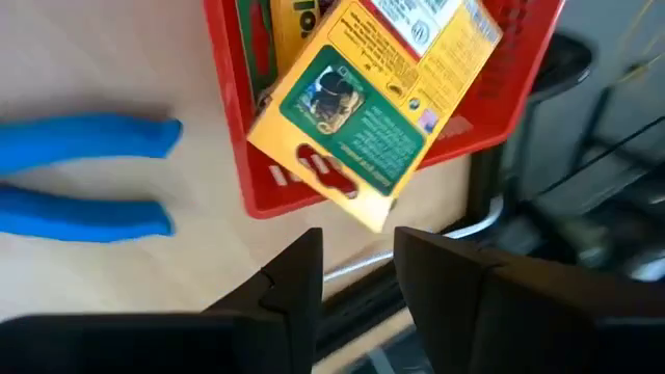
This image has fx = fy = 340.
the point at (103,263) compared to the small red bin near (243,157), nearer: the small red bin near (243,157)
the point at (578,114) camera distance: 2095 mm
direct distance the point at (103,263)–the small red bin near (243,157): 126 mm
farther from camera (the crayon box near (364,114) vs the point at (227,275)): the point at (227,275)
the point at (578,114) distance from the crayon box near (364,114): 2530 mm
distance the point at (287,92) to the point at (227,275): 156 mm
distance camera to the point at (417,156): 147 mm
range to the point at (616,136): 2550 mm
